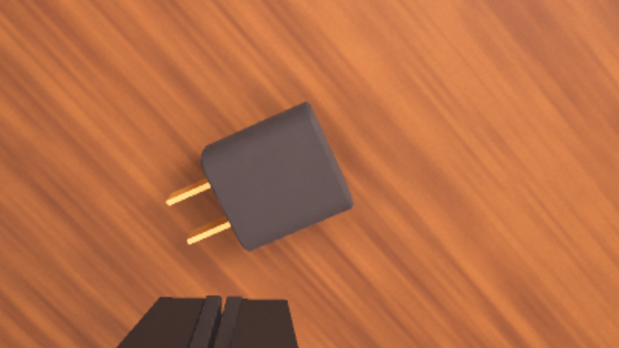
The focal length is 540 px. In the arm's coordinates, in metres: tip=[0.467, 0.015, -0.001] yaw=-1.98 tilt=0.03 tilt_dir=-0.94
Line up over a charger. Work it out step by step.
Charger: at (271, 180)
Where the gripper would land: (257, 203)
Error right in the picture ≈ 0.004 m
Error up in the picture ≈ 0.007 m
Picture right, in the arm's axes = (cos(yaw), sin(yaw)) = (cos(-1.98), sin(-1.98)) = (-0.398, -0.917)
Picture up, in the arm's axes = (-sin(yaw), cos(yaw)) = (0.917, -0.398)
Move = error right * picture right + error up * picture up = 0.004 * (-0.398, -0.917) + 0.007 * (0.917, -0.398) = (0.005, -0.006) m
Goal = tip + move = (0.467, 0.015) + (0.005, -0.006) = (0.472, 0.009) m
Distance to move = sqrt(0.005^2 + (-0.006)^2) = 0.008 m
Lined up before the move (within 0.02 m)? 0.008 < 0.02, so yes
